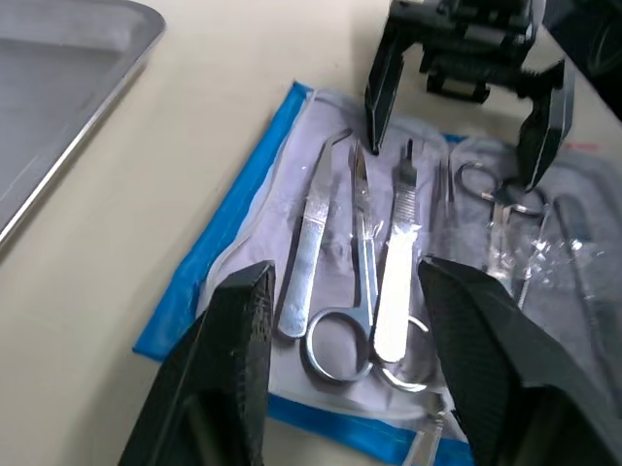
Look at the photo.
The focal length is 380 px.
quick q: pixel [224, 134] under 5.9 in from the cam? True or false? false
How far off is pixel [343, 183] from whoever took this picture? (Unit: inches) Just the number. 6.9
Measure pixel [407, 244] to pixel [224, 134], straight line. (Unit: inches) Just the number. 4.5
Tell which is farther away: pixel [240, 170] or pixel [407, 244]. pixel [240, 170]
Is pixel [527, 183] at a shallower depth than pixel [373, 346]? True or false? false
